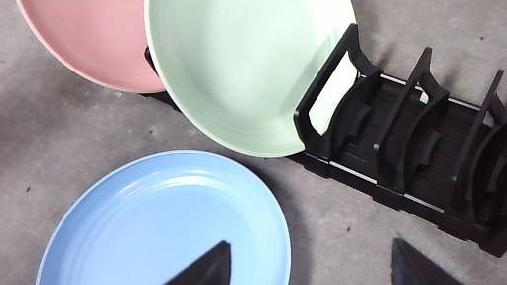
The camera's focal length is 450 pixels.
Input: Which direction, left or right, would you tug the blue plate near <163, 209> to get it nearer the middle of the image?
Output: right
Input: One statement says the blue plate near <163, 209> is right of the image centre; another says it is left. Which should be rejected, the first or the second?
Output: the first
